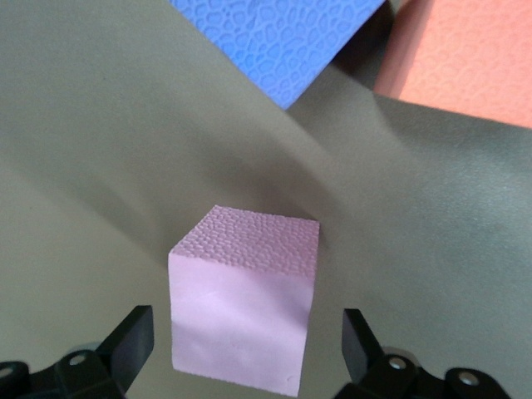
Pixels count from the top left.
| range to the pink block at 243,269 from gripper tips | 5 cm |
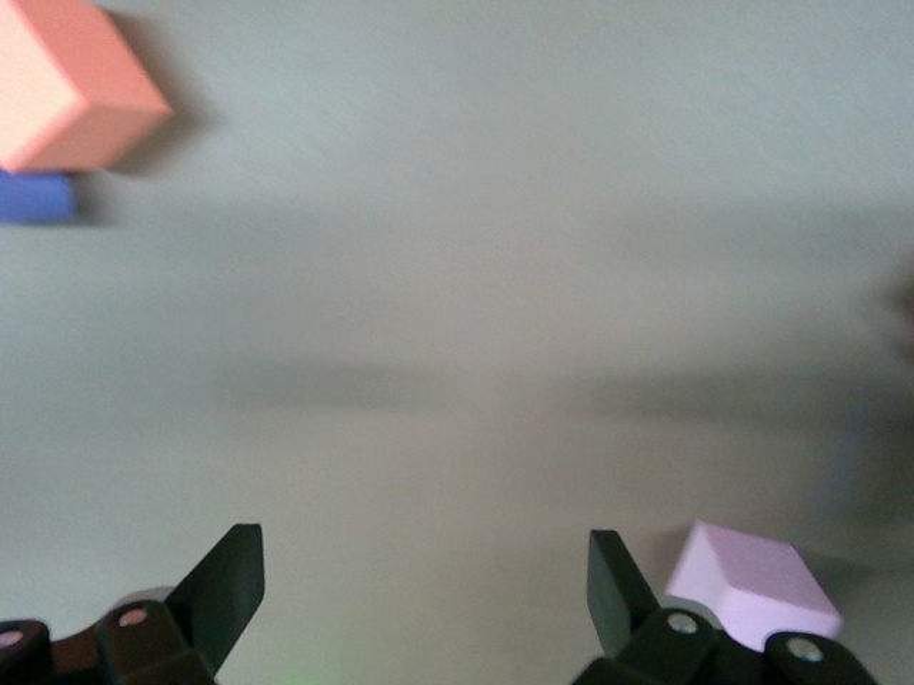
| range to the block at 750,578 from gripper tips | 23 cm |
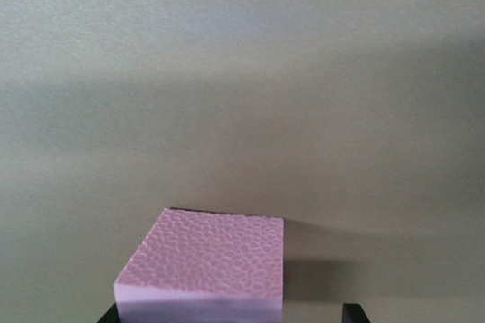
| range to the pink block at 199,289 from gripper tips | 5 cm |
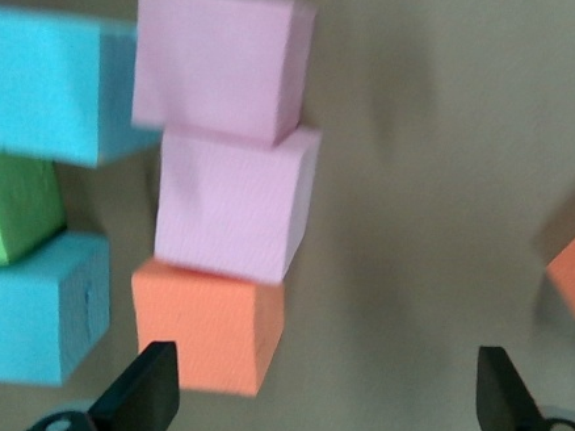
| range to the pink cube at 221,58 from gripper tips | 13 cm |
